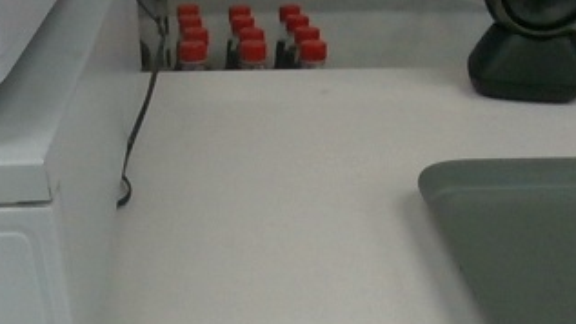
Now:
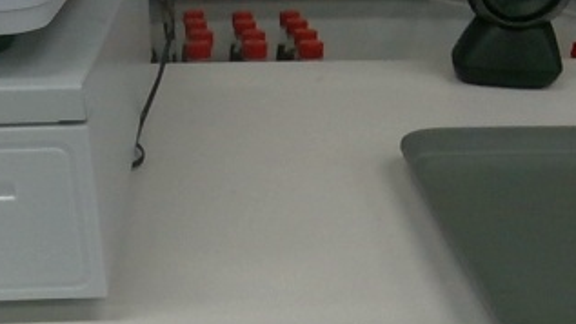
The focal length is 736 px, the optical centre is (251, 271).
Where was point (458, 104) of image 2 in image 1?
[476, 122]
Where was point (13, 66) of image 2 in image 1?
out of view
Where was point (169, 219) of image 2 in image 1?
[159, 274]
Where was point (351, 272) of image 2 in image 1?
out of view
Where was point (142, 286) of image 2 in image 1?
out of view
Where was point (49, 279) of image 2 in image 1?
out of view
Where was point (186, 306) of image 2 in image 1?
out of view
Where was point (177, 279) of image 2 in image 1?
out of view
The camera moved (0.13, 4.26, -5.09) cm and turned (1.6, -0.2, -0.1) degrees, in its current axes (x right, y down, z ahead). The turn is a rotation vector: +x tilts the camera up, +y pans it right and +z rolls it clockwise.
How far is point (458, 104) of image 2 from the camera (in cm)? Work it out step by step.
Match in image 1: (476, 122)
Lens distortion: small
With the camera's turn undone = (476, 122) rotated by (-1.6, 0.2, 0.1) degrees = (478, 144)
Parallax in y = 144 - 104 = 40 px
Pixels from centre = 144 - 271 = -127 px
Depth = (focal length * move down - pixels from centre * move ahead) / parallax = (736 * 4.26 - (-127) * (-5.09)) / 40 = (3135.36 - 646.43) / 40 = 2488.93 / 40 = 62.2 cm
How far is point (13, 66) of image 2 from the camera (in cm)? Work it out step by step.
Match in image 1: out of view, so can't triangulate
Depth by eye ≈ 30.1 cm
